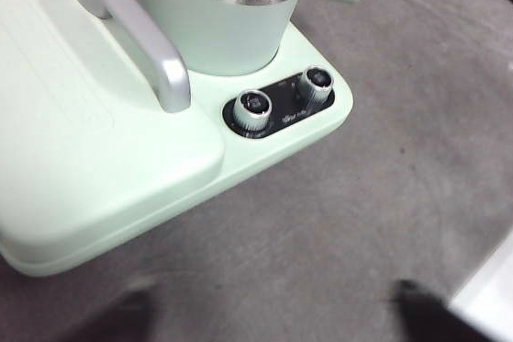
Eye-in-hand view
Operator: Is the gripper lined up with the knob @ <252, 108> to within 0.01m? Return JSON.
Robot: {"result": false}
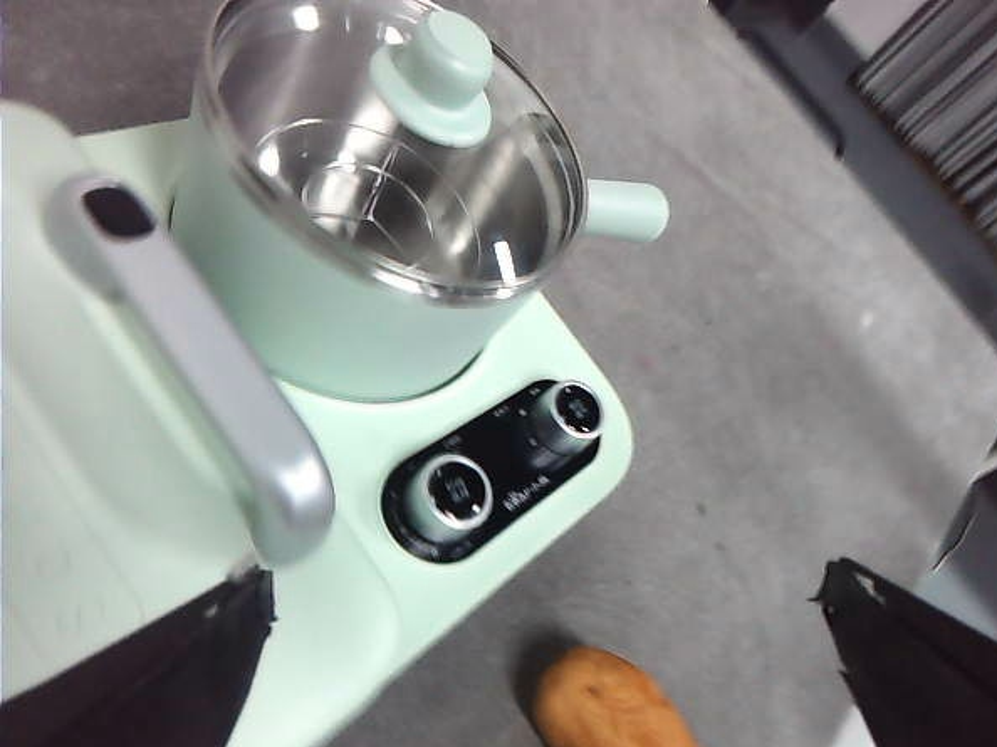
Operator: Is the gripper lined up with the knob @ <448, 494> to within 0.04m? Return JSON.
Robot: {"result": false}
